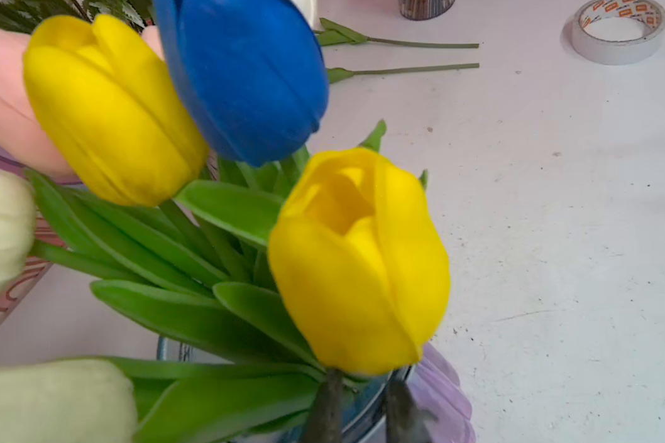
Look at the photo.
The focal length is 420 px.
tcp to the purple vase seen at (447, 425) along the approach axis, how far
Answer in metres. No need to be exact.
Answer: 0.08
What's the image-vertical offset of the purple vase seen at (447, 425) from the gripper's line in the wrist camera, in metres? No need to be exact.
Answer: down: 0.13
Align with the purple vase seen at (447, 425): left or right?
Answer: right
